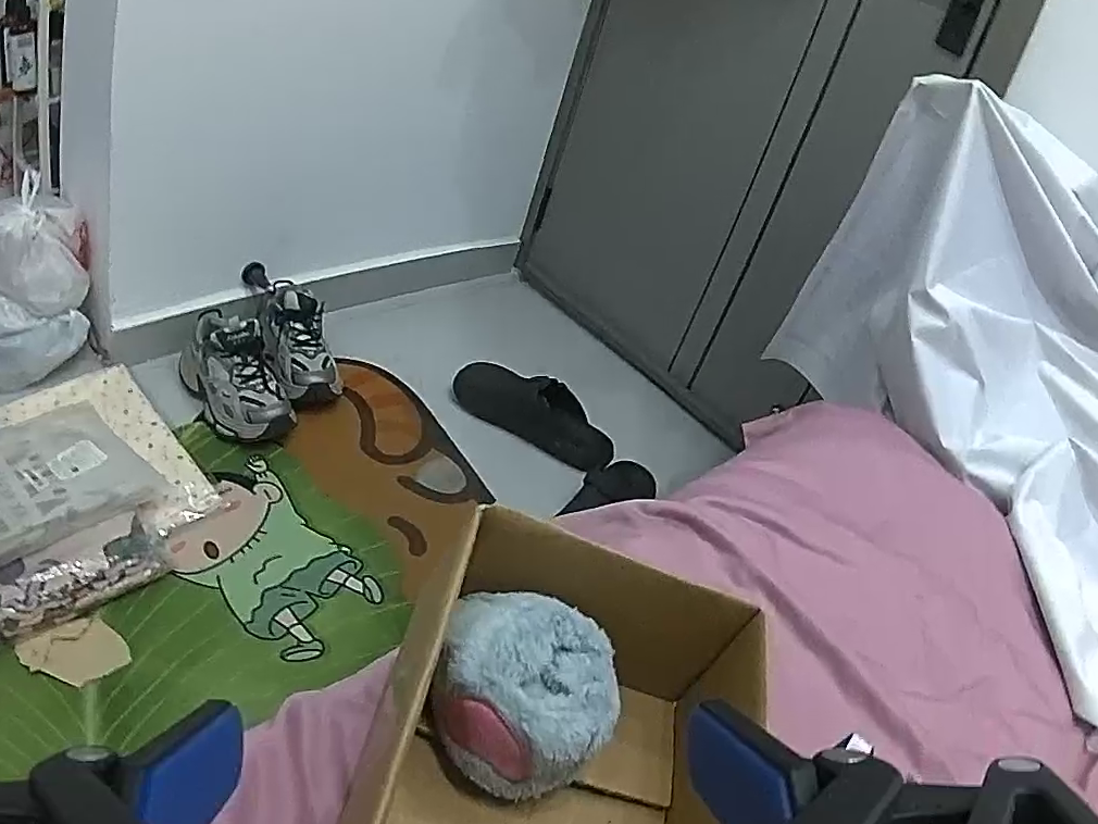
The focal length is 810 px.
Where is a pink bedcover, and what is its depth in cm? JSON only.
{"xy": [889, 581], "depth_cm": 54.0}
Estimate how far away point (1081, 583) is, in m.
0.59
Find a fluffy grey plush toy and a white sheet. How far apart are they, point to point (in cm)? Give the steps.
Fluffy grey plush toy: at (527, 698), depth: about 33.3 cm
White sheet: at (968, 301), depth: about 66.0 cm
Gap across the image: about 54.4 cm
Depth gap = 66.0 - 33.3 = 32.7 cm
Straight-line distance = sqrt(gap across the image^2 + depth gap^2) = sqrt(54.4^2 + 32.7^2) = 63.5 cm
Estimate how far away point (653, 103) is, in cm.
129.0
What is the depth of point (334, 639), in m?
0.94
